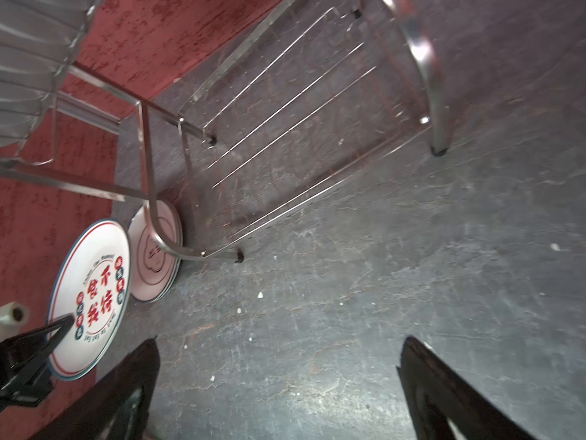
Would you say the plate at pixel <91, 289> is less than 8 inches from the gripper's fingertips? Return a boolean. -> false
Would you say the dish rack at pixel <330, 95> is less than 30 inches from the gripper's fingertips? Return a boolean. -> true
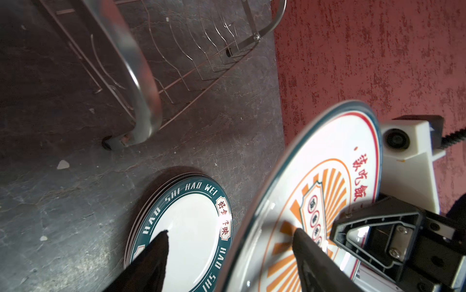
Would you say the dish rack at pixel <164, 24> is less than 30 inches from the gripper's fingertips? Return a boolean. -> true
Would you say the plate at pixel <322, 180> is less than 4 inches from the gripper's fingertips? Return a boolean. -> true
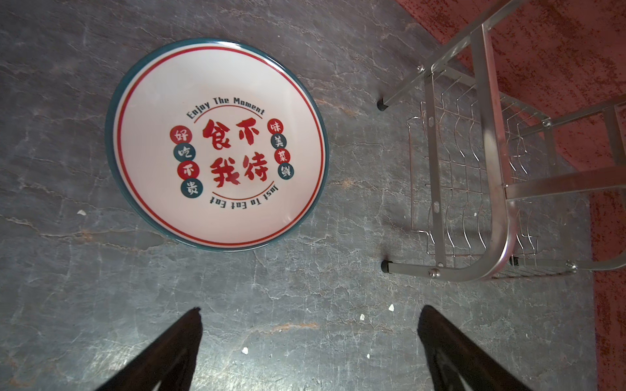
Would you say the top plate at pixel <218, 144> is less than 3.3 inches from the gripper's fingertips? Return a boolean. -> false
